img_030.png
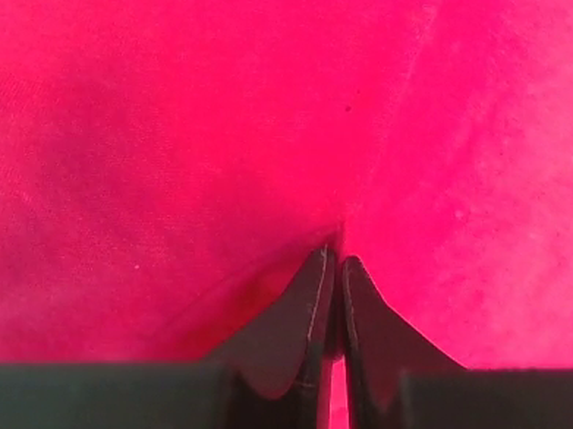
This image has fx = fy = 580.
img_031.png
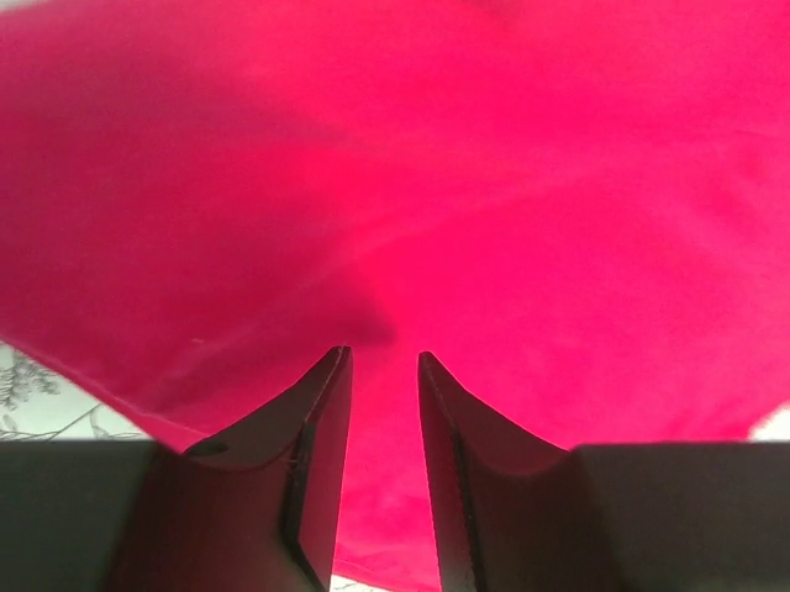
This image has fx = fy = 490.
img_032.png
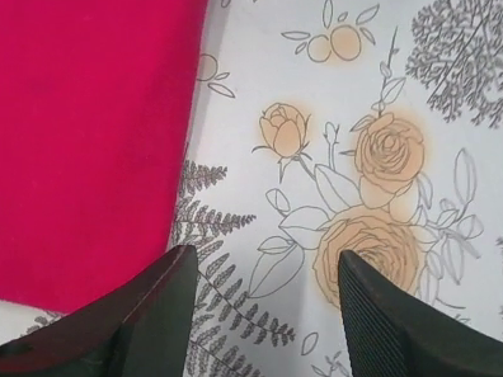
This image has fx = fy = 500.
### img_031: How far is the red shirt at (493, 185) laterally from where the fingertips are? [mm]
35 right

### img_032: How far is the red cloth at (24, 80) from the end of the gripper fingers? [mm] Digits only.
93

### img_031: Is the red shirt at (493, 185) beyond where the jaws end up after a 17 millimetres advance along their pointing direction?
yes

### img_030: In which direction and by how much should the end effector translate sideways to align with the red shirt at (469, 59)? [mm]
36 right

